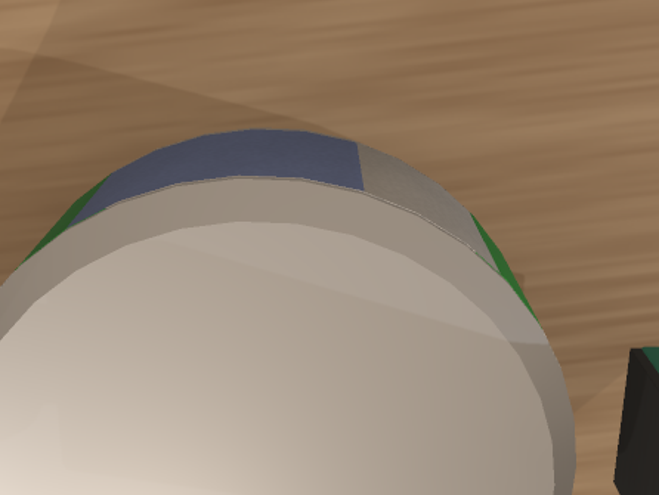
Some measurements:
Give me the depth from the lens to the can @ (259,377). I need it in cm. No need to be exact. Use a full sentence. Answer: In camera coordinates, the can @ (259,377) has a depth of 11 centimeters.
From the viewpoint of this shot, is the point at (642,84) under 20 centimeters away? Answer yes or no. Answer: Yes
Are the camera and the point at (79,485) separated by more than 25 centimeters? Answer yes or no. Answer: No
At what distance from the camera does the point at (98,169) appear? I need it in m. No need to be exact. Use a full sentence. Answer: The range from the camera to the point at (98,169) is 0.14 meters.
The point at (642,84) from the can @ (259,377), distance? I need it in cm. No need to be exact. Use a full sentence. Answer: Taking depth into account, the point at (642,84) and the can @ (259,377) are 7 centimeters apart.
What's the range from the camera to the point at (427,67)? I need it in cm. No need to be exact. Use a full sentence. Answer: From the viewpoint of this photo, the point at (427,67) is 13 centimeters away.
